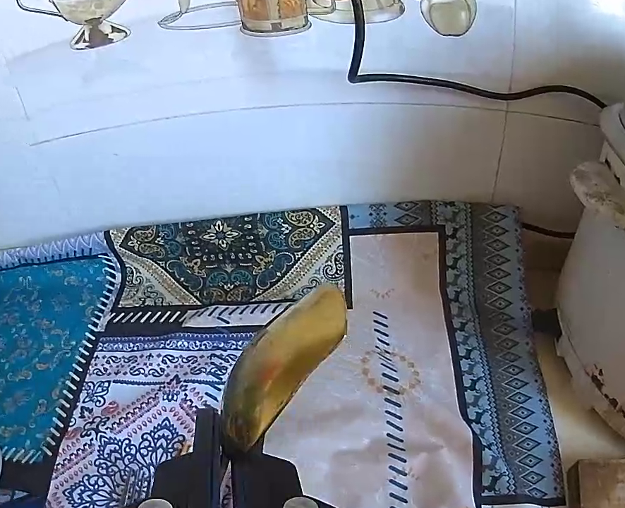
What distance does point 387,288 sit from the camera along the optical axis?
0.427m

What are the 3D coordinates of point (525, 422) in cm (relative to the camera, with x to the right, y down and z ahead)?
(18.6, 12.9, 31.6)

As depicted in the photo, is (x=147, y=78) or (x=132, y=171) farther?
(x=132, y=171)

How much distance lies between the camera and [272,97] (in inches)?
13.97

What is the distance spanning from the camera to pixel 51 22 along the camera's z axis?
0.950 ft

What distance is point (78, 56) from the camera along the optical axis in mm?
314

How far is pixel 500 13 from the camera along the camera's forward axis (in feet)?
0.984

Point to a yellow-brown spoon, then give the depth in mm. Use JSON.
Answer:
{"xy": [284, 365], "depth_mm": 104}

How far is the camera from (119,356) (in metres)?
0.372

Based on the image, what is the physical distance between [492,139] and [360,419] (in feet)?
0.901

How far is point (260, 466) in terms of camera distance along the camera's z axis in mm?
91

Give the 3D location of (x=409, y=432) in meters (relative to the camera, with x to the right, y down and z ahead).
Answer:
(0.080, 0.132, 0.311)

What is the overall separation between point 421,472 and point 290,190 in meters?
0.272

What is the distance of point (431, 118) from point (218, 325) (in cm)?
27.3

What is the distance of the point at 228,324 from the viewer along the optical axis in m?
0.396

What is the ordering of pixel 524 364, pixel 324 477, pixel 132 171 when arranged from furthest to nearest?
pixel 132 171 → pixel 524 364 → pixel 324 477

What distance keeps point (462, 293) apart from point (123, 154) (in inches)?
13.59

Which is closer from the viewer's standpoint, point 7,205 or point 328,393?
point 328,393
